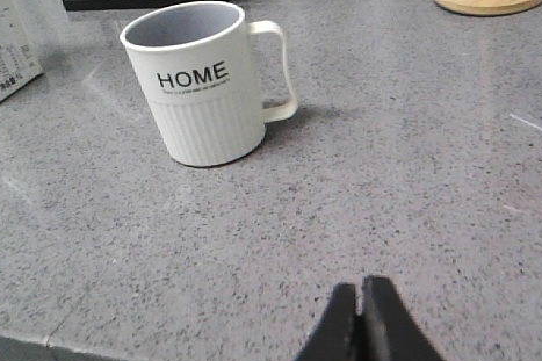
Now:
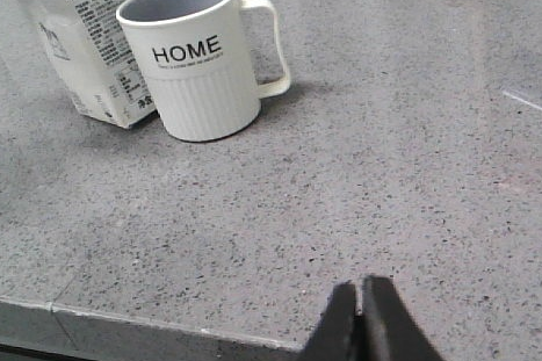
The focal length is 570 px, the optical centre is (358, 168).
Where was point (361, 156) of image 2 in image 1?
[368, 187]
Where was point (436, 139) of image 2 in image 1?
[446, 171]
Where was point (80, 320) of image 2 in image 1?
[77, 357]
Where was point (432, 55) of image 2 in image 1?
[441, 80]
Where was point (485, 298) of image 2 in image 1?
[497, 347]
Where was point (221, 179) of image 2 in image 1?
[224, 208]
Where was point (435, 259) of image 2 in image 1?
[445, 302]
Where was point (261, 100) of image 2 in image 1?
[267, 124]
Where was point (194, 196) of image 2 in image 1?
[196, 226]
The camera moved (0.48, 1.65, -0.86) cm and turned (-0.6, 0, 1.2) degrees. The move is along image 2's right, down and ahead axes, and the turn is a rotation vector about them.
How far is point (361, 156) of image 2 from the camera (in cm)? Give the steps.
Same point in image 1: (368, 187)
Lens distortion: small
Without the rotation = (368, 187) rotated by (0.6, 0, -1.2) degrees = (368, 181)
Disparity in y = 181 - 156 = 25 px
Pixels from centre = 181 - 168 = 13 px
Depth = (focal length * move down - pixels from centre * move ahead) / disparity = (570 * 1.65 - 13 * (-0.86)) / 25 = (940.5 - (-11.18)) / 25 = 951.68 / 25 = 38.1 cm
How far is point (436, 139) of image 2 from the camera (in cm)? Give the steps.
Same point in image 1: (446, 171)
Lens distortion: small
Without the rotation = (446, 171) rotated by (0.6, 0, -1.2) degrees = (446, 163)
Disparity in y = 163 - 139 = 24 px
Pixels from centre = 163 - 168 = -5 px
Depth = (focal length * move down - pixels from centre * move ahead) / disparity = (570 * 1.65 - (-5) * (-0.86)) / 24 = (940.5 - 4.3) / 24 = 936.2 / 24 = 39.0 cm
